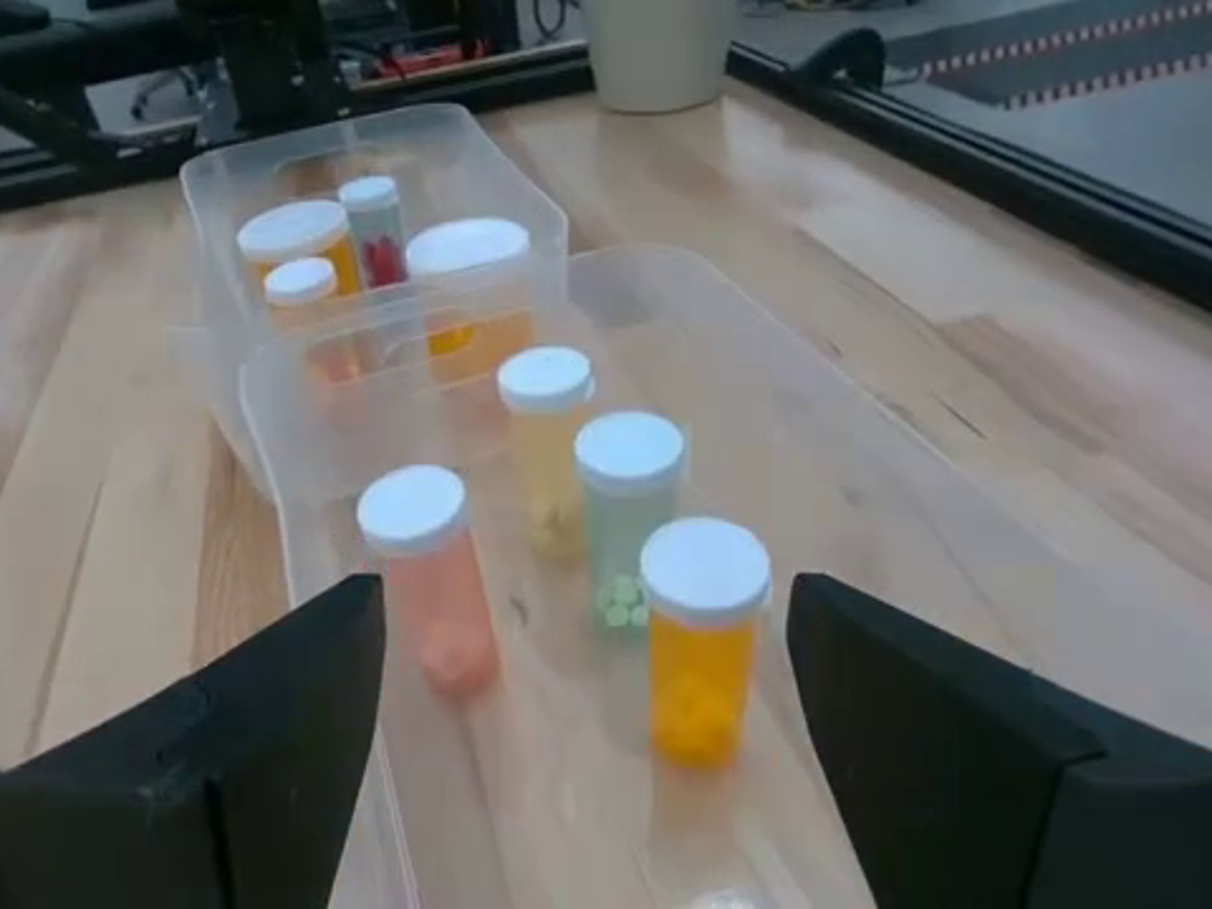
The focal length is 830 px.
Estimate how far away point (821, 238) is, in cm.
43.5
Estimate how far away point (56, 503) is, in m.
0.33
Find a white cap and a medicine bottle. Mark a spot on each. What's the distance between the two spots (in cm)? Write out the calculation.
White cap: pixel (705, 559), depth ≈ 17.6 cm
Medicine bottle: pixel (627, 443), depth ≈ 21.1 cm
Offset in the image plane ≈ 2.8 cm
Depth offset = 21.1 - 17.6 = 3.5 cm
Total distance = sqrt(offset in the image plane^2 + depth offset^2) = sqrt(2.8^2 + 3.5^2) = 4.5 cm
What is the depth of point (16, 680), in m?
0.26
